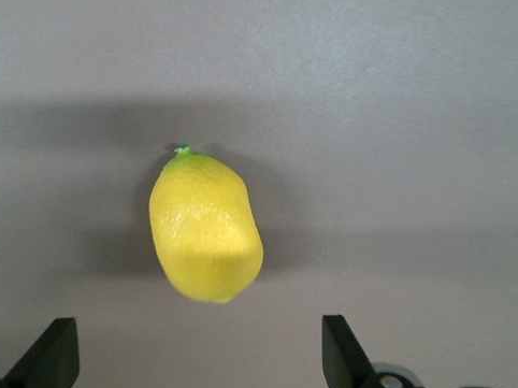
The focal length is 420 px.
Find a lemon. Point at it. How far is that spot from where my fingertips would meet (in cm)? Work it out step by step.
Where the fingertips would meet: pixel (200, 321), depth: about 16.4 cm
Lemon: pixel (207, 241), depth: about 21.2 cm
Ahead = object depth - fingertip depth = 21.2 - 16.4 = 4.8 cm
Right of the fingertips: about 0.0 cm
Down from the fingertips: about -2.4 cm
Straight-line distance = sqrt(ahead^2 + right^2 + down^2) = sqrt(4.8^2 + 0.0^2 + (-2.4)^2) = 5.4 cm
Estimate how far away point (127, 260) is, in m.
0.276
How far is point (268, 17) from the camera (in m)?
0.242
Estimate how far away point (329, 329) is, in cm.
13.7
